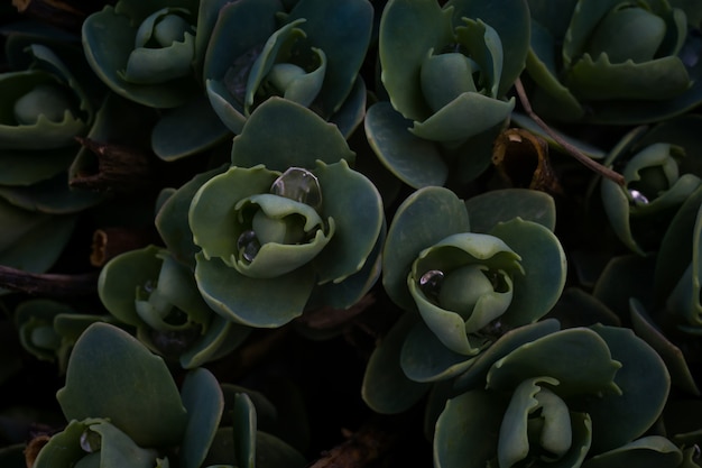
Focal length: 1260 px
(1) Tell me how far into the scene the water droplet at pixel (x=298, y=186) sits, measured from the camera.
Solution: 235 mm.
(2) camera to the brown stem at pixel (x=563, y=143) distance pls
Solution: 248 mm.
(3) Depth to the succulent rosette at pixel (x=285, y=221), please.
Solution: 231 mm.
